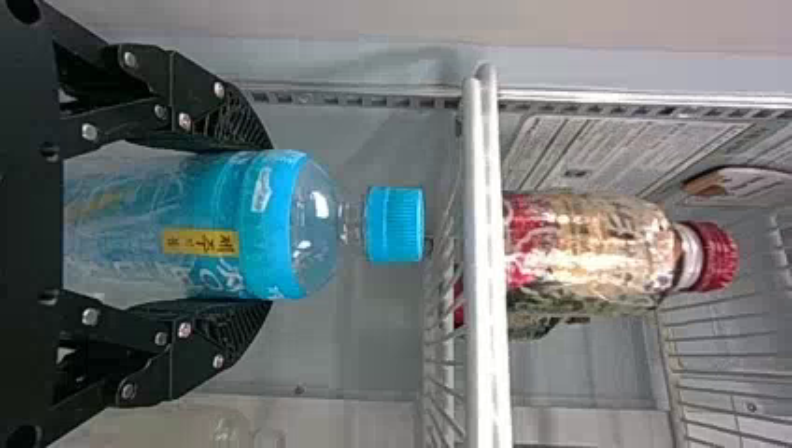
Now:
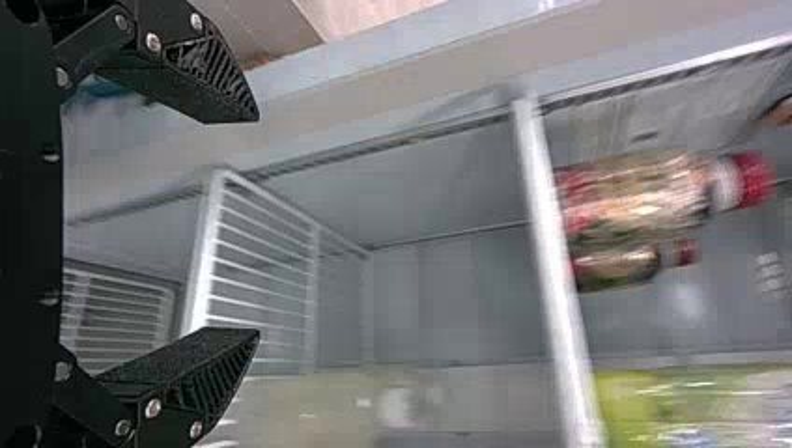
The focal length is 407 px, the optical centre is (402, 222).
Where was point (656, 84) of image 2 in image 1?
[623, 115]
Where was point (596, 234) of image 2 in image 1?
[539, 297]
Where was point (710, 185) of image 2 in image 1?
[680, 261]
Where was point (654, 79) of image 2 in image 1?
[626, 107]
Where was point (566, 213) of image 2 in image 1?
[508, 261]
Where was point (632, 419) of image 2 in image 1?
out of view
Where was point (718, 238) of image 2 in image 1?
hidden
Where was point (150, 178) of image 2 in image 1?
out of view
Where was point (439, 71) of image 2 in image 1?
out of view
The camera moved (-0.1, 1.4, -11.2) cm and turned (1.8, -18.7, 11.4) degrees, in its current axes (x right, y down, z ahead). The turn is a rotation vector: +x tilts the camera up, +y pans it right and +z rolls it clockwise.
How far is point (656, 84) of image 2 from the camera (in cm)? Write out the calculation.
Match in image 1: (623, 115)
Lens distortion: small
Without the rotation = (623, 115) rotated by (-1.8, 18.7, -11.4) degrees = (801, 33)
Parallax in x = 801 - 656 = 145 px
Pixels from centre = 801 - 402 = 399 px
Depth = (focal length × move right - pixels from centre × move ahead) / parallax = (407 × (-0.1) - 399 × (-11.2)) / 145 = (-40.7 - (-4468.8)) / 145 = 4428.1 / 145 = 30.5 cm
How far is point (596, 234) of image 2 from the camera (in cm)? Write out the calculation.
Match in image 1: (539, 297)
Lens distortion: small
Without the rotation = (539, 297) rotated by (-1.8, 18.7, -11.4) degrees = (730, 277)
Parallax in x = 730 - 596 = 134 px
Pixels from centre = 730 - 402 = 328 px
Depth = (focal length × move right - pixels from centre × move ahead) / parallax = (407 × (-0.1) - 328 × (-11.2)) / 134 = (-40.7 - (-3673.6)) / 134 = 3632.9 / 134 = 27.1 cm
